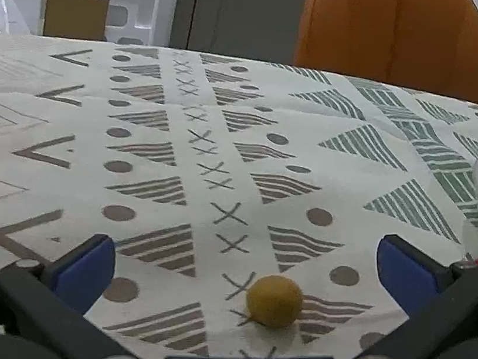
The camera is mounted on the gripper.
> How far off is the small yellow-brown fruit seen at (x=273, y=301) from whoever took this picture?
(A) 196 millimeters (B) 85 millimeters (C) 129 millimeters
A
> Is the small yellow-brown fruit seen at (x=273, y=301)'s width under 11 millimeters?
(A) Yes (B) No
B
